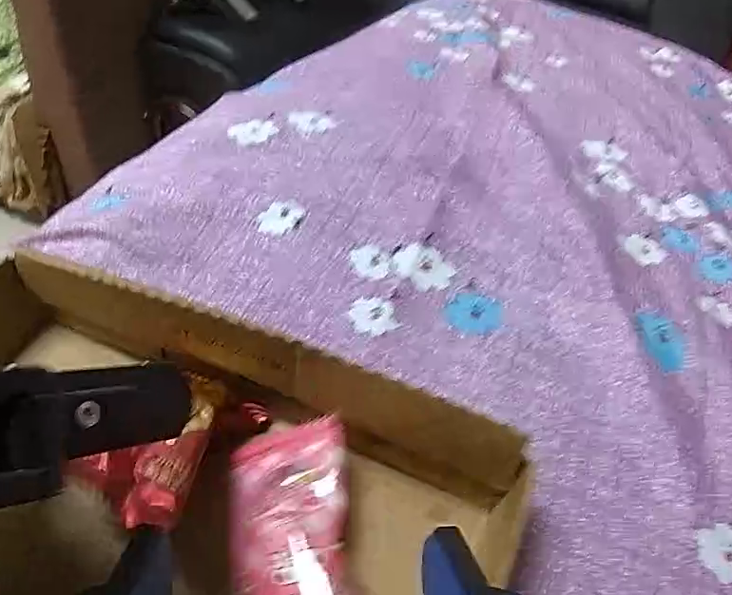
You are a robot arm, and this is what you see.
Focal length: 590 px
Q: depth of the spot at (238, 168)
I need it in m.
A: 0.295 meters
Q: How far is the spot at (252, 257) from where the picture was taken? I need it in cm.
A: 25.5 centimeters
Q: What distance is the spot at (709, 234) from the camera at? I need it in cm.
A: 28.1 centimeters
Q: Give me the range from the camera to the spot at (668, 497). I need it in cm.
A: 17.9 centimeters
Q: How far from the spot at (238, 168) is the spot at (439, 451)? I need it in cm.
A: 19.2 centimeters
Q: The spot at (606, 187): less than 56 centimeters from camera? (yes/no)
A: Yes
